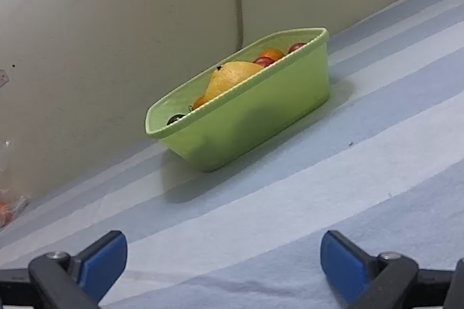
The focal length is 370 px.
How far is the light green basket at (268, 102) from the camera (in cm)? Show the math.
Actual size ~ 14.5 cm
Opposite edges: (168, 147), (326, 49)
Size in the image = sqrt((326 - 168)**2 + (147 - 49)**2) = 186 px
Distance from the camera = focal length * actual size / size in the image = 370 * 14.5 / 186 = 28.8 cm
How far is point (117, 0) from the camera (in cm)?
48.1
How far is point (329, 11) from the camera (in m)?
0.484
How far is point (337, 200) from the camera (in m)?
0.179
